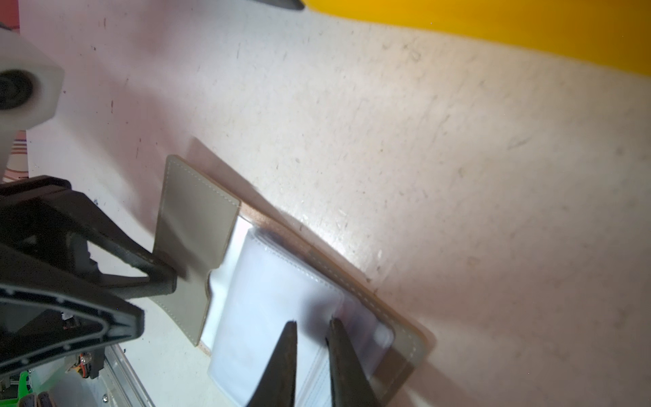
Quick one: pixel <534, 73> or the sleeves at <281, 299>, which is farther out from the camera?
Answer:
the sleeves at <281, 299>
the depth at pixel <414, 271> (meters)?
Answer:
0.084 meters
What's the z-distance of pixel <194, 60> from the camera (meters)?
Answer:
0.132 meters
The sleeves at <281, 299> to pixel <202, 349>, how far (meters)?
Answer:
0.101 meters
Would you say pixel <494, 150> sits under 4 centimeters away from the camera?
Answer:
nope
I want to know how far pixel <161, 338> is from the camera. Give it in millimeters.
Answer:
198 millimeters
